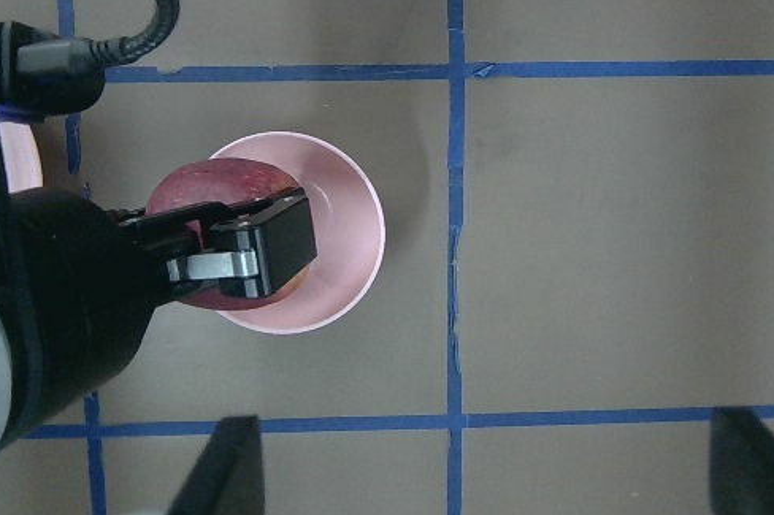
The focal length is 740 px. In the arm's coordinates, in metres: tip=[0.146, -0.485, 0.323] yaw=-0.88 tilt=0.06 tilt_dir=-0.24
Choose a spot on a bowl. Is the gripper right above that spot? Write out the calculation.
Bowl: pixel (346, 241)
Going straight down, the gripper lands at: (426, 217)
Error right in the image: about -0.053 m
Error up in the image: about -0.014 m
Image right, in the arm's axes = (cos(yaw), sin(yaw)) = (cos(-0.88), sin(-0.88)) = (0.637, -0.771)
Image up, in the arm's axes = (-sin(yaw), cos(yaw)) = (0.771, 0.637)
Move = error right * image right + error up * image up = -0.053 * (0.637, -0.771) + (-0.014) * (0.771, 0.637) = (-0.045, 0.032) m
New position = tip + move = (0.146, -0.485) + (-0.045, 0.032) = (0.101, -0.453) m
Length of the move = sqrt((-0.045)^2 + 0.032^2) = 0.055 m
Lined up (within 0.02 m)? 0.055 >= 0.02, so no
